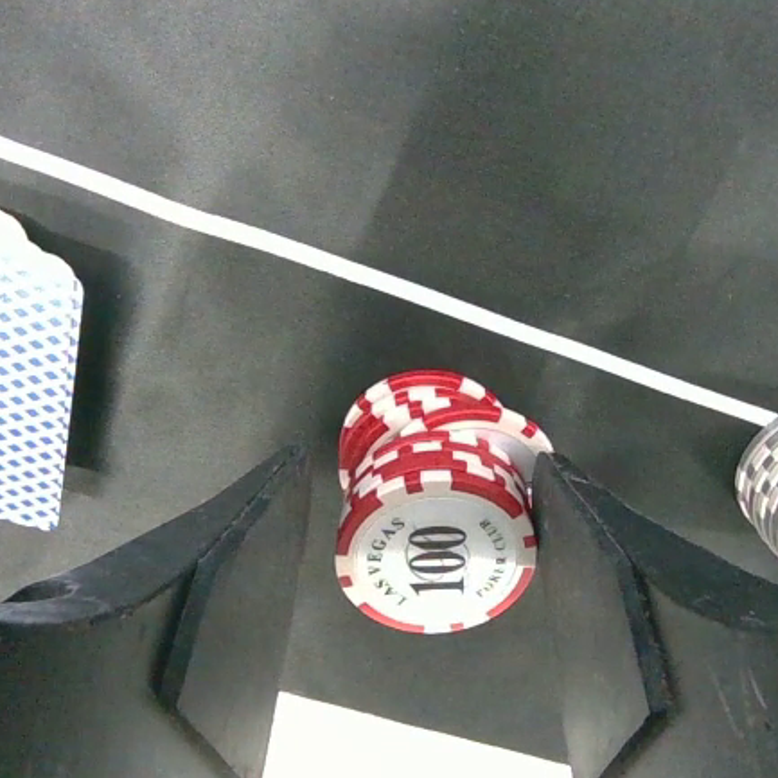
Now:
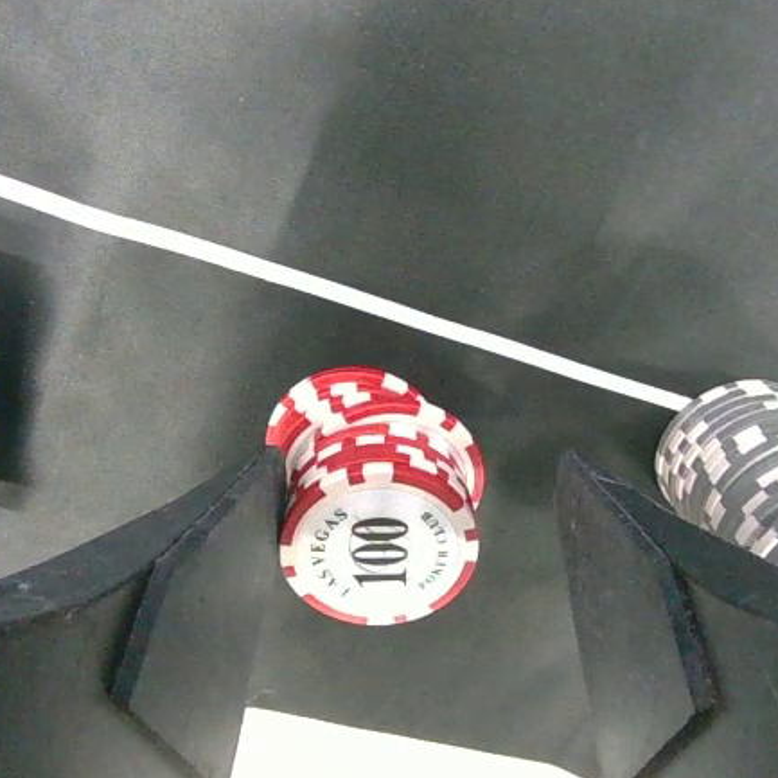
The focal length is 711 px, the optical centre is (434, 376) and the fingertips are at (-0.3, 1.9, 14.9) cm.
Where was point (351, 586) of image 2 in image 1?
[407, 595]
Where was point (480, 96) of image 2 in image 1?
[575, 96]
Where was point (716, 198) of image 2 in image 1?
out of view
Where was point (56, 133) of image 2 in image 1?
[149, 130]
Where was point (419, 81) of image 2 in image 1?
[513, 81]
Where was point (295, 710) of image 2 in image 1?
[356, 707]
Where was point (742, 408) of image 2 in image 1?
out of view
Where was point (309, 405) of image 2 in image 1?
[387, 409]
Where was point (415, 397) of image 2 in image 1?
[493, 404]
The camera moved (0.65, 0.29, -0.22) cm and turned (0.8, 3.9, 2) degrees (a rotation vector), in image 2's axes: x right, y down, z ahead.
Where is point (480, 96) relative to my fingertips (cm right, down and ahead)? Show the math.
Same point in image 1: (575, 96)
Lens distortion: small
With the camera's turn undone = (575, 96) rotated by (-0.8, -3.9, -2) degrees = (515, 106)
Disparity in x = 515 - 480 = 35 px
Pixels from centre = 515 - 434 = 81 px
Depth = (focal length * move right - pixels from centre * move ahead) / disparity = (711 * 0.65 - 81 * (-0.22)) / 35 = (462.15 - (-17.82)) / 35 = 479.97 / 35 = 13.7 cm
Right of the camera = (x - centre x) * depth / focal length = (480 - 434) * 13.7 / 711 = 0.9 cm
Down from the camera = (y - centre y) * depth / focal length = (96 - 376) * 13.7 / 711 = -5.4 cm
From the fingertips = (right, down, depth) - fingertips = (0.9, -5.4, 13.7) - (-0.3, 1.9, 14.9) = (1.2, -7.3, -1.2) cm
Between the fingers? no
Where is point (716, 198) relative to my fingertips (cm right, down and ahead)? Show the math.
Same point in image 1: out of view, so can't triangulate
Depth by eye ≈ 14.3 cm
Right of the camera = (x - centre x) * depth / focal length = (716 - 434) * 14.3 / 711 = 5.7 cm
Down from the camera = (y - centre y) * depth / focal length = (198 - 376) * 14.3 / 711 = -3.6 cm
From the fingertips = (right, down, depth) - fingertips = (5.7, -3.6, 14.3) - (-0.3, 1.9, 14.9) = (6.0, -5.5, -0.6) cm
Between the fingers? no
